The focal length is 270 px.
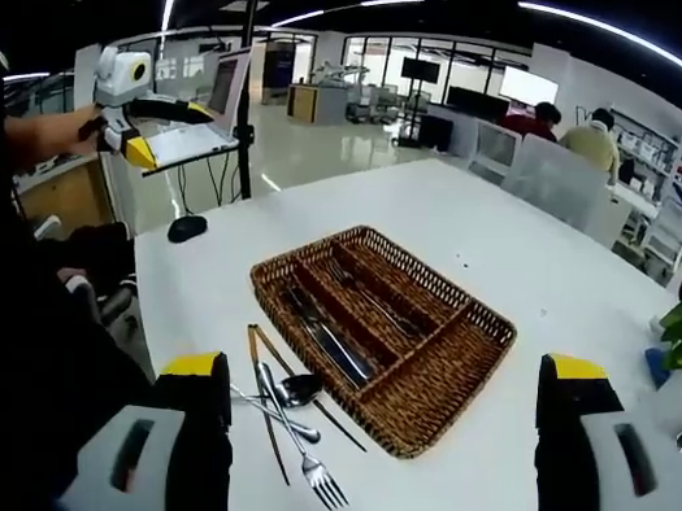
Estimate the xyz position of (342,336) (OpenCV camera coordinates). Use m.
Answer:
(0.000, 0.118, 0.388)

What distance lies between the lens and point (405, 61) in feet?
10.95

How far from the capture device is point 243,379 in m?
0.33

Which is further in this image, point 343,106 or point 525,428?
point 343,106

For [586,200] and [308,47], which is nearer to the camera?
[586,200]

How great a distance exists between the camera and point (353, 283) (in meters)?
0.48

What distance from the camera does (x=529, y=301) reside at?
45.7 centimetres

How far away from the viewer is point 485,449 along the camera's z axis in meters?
0.25

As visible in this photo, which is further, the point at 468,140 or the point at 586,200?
the point at 468,140

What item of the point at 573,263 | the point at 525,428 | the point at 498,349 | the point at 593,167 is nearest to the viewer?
the point at 525,428

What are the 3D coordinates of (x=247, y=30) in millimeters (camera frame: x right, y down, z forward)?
(-306, -640, 566)

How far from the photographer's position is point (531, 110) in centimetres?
212.4

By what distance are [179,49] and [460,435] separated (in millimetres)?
6573

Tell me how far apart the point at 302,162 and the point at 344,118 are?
7.947 feet

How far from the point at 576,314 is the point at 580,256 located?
310 millimetres

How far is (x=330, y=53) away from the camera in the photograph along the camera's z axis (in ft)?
17.06

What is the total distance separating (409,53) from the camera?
15.112 feet

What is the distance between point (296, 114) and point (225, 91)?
4.91 m

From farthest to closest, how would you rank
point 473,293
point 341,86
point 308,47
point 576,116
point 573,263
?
point 308,47
point 341,86
point 576,116
point 573,263
point 473,293

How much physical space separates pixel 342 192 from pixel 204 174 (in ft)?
8.91

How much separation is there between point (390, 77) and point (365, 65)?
0.70m

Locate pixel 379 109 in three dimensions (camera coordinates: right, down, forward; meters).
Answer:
(0.732, -2.999, 5.035)

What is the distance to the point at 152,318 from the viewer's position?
378mm
